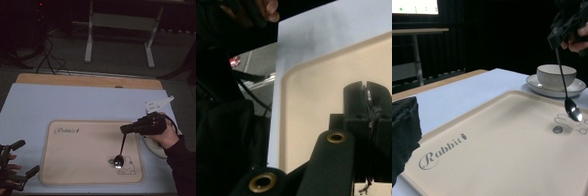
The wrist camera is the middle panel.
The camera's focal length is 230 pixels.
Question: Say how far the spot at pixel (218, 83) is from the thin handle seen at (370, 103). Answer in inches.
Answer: 22.2 in

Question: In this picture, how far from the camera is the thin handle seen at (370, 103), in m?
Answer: 0.085 m

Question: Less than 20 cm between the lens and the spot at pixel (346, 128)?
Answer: yes

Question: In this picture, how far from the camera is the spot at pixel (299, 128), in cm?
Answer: 33.5 cm

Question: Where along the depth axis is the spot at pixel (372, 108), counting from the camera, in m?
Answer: 0.082 m

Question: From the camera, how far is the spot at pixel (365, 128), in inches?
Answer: 3.0 in

